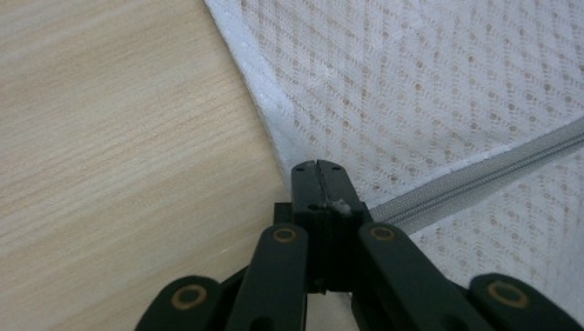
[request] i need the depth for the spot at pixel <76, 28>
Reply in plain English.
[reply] 11.6 cm from the camera.
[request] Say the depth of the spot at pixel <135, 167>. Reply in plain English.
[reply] It's about 11.8 cm away.
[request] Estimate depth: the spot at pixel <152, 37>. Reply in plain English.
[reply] Close to 12.1 cm.
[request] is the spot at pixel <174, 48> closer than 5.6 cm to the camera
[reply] no
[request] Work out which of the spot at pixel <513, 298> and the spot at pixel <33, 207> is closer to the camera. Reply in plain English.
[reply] The spot at pixel <513, 298> sits closer.
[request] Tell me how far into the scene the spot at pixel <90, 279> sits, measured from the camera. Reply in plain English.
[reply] Approximately 11.3 cm.
